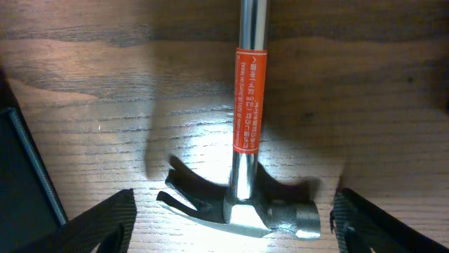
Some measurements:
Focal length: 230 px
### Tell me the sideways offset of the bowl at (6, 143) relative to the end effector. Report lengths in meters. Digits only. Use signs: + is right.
No bowl visible.

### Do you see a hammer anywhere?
Yes.

